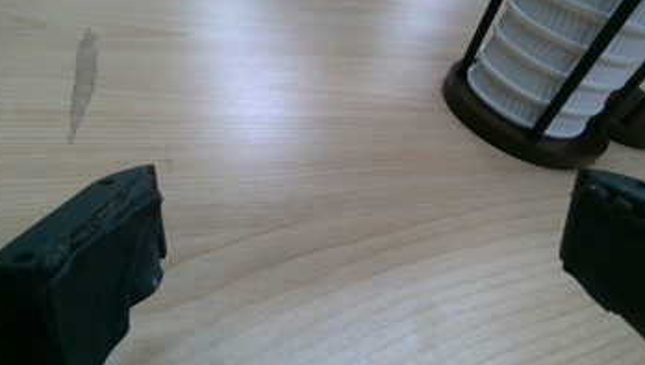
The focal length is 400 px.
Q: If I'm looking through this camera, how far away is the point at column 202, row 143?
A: about 17.4 cm
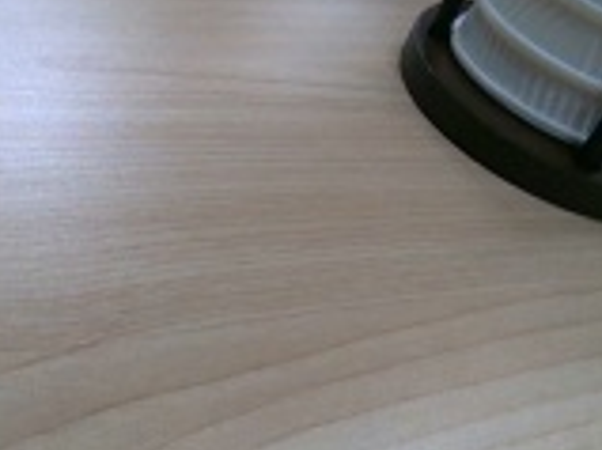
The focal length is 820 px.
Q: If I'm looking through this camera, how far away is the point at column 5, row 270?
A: about 15.4 cm
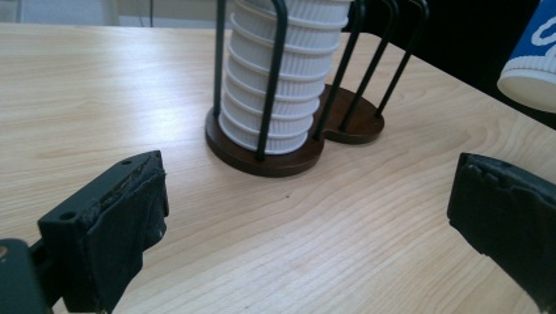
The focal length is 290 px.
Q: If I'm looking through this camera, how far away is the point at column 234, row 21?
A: about 18.7 cm
